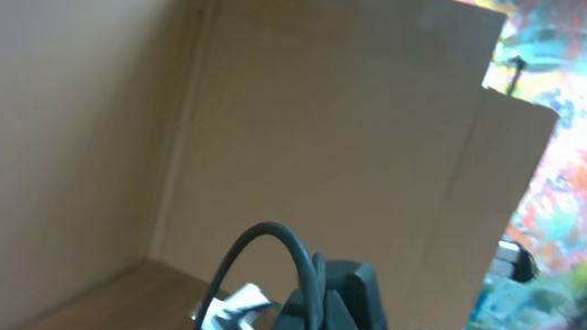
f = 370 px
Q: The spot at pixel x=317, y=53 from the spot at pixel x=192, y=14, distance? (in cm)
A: 30.2
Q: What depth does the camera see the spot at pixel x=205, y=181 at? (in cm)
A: 92.0
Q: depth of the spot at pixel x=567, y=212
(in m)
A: 1.942
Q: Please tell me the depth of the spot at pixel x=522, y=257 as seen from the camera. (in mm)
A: 1184
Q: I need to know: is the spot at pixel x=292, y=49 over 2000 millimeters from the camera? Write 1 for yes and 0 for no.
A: 0
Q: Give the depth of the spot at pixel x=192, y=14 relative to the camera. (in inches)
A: 33.5
